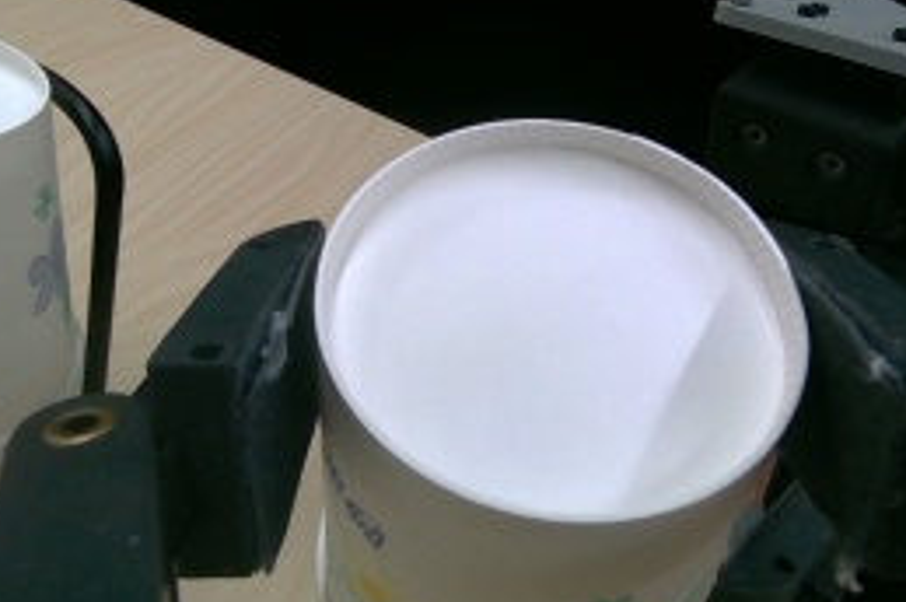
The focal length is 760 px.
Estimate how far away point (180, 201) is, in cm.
37.9
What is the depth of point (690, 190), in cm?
8.6
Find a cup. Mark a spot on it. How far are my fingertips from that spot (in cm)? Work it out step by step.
Where the fingertips would meet: pixel (527, 278), depth ≈ 11.4 cm
Cup: pixel (561, 334), depth ≈ 7.7 cm
Ahead = object depth − fingertip depth = 7.7 − 11.4 = -3.7 cm
Right of the fingertips ≈ 0.0 cm
Down from the fingertips ≈ 0.3 cm
Total distance = √(ahead² + right² + down²) = √((-3.7)² + 0.0² + 0.3²) = 3.7 cm
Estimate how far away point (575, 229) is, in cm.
8.4
